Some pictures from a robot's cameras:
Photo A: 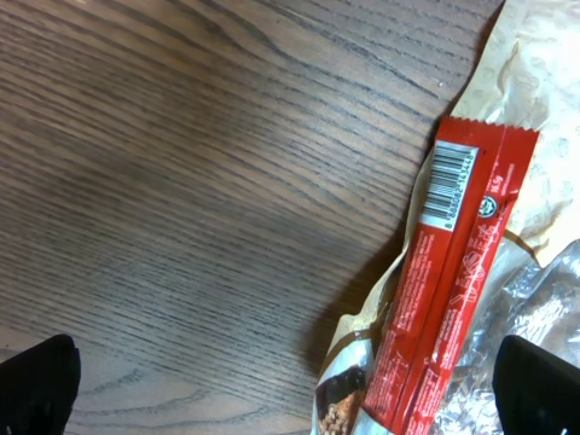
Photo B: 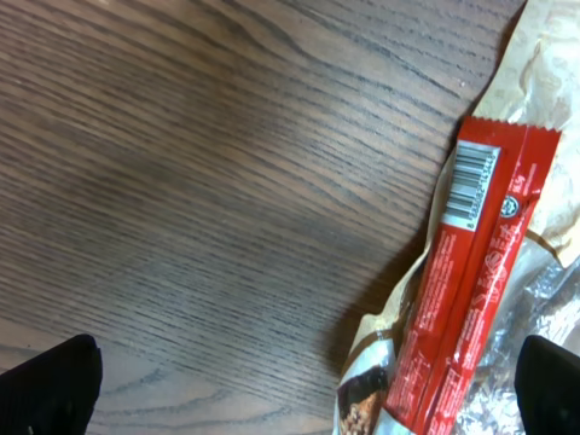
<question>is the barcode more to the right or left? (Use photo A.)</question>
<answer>Right</answer>
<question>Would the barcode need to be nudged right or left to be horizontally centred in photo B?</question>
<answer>Left</answer>
